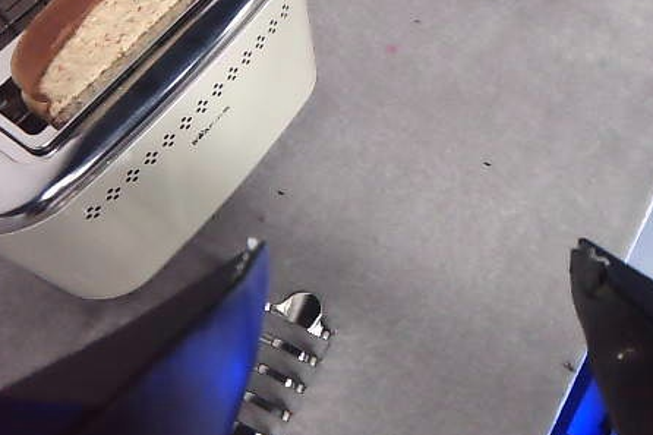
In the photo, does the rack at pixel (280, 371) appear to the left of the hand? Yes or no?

Yes

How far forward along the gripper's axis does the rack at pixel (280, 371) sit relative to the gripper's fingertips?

Around 26.1 cm

